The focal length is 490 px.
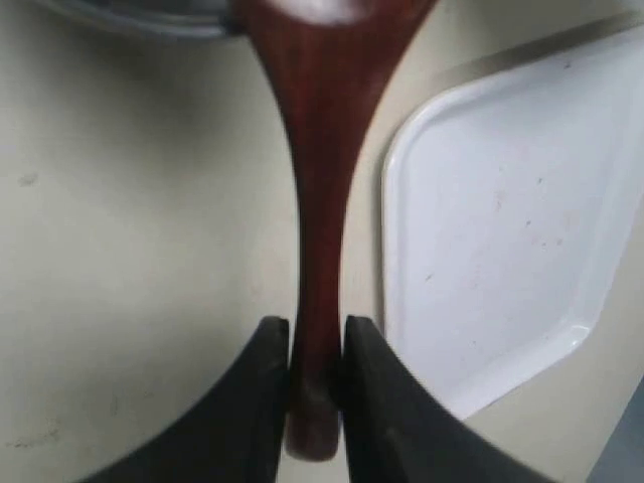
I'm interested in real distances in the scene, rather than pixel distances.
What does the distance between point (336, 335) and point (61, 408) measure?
0.139 m

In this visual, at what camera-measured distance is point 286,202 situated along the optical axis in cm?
19.1

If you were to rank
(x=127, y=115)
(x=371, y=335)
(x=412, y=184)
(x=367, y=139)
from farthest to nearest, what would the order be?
1. (x=412, y=184)
2. (x=367, y=139)
3. (x=127, y=115)
4. (x=371, y=335)

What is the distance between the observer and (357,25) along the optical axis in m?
0.071

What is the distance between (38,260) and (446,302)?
20.4 centimetres

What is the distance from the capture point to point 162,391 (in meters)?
0.209

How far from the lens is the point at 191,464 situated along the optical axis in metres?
0.062

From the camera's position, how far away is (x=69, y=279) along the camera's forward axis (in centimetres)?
16.4

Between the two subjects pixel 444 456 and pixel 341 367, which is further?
pixel 341 367

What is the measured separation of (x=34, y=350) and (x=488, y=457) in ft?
0.522

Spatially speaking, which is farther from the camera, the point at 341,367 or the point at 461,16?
the point at 461,16

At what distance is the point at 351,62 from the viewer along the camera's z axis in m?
0.073

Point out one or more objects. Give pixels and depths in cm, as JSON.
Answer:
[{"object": "white tray", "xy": [503, 230], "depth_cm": 27.1}]

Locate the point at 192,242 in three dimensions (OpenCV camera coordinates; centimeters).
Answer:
(-4.6, 0.8, 18.0)

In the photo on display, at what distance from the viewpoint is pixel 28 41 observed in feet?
0.415

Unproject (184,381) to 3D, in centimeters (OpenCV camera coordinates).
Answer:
(-5.8, 6.9, 21.3)

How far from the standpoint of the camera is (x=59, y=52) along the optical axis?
0.131 meters
